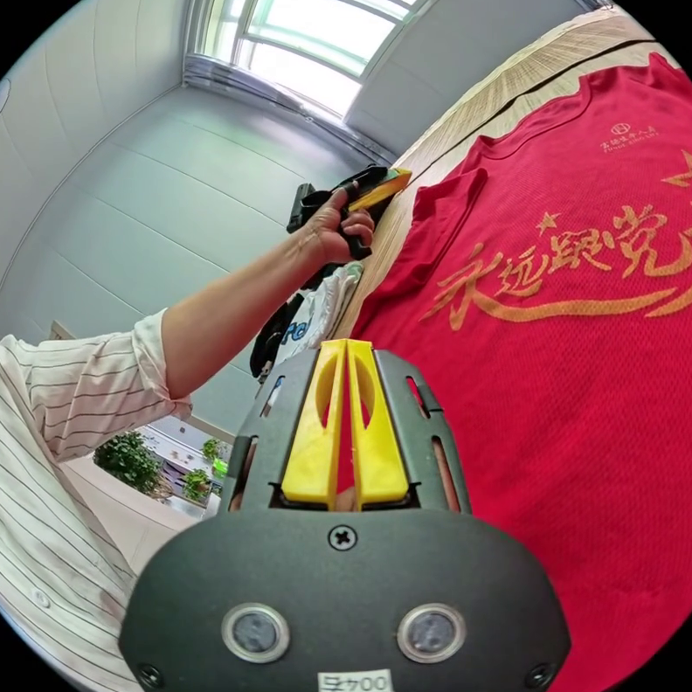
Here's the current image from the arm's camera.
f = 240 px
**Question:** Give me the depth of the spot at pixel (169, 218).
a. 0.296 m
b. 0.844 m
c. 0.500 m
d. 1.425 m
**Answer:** d. 1.425 m

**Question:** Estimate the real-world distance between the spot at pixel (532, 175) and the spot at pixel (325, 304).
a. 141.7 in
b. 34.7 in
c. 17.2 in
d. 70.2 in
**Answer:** c. 17.2 in

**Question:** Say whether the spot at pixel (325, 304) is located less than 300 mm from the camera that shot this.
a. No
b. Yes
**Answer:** a. No

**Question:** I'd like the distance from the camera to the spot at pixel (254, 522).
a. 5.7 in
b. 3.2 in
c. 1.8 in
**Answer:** c. 1.8 in

